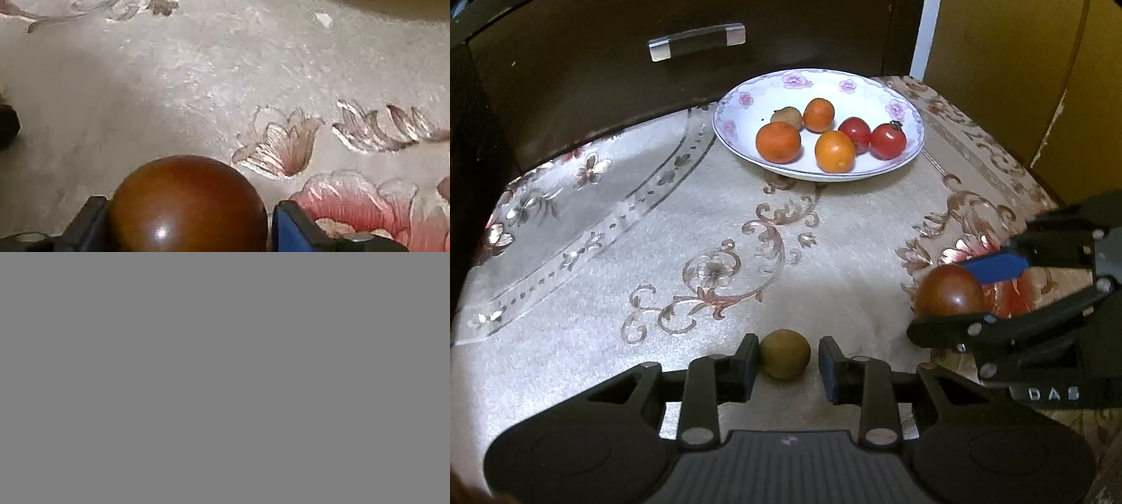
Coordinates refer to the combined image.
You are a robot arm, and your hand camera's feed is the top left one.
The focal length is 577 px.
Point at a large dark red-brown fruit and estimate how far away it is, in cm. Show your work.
Pixel: (189, 231)
Opposite edges: (113, 241), (267, 230)
Span in pixels = √((267 − 113)² + (241 − 230)²) = 154 px
Real span ≈ 3.5 cm
Depth = focal length × real span / span in pixels = 577 × 3.5 / 154 = 13.1 cm
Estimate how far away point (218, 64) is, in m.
0.204
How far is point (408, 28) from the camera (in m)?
0.205
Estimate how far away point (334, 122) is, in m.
0.187
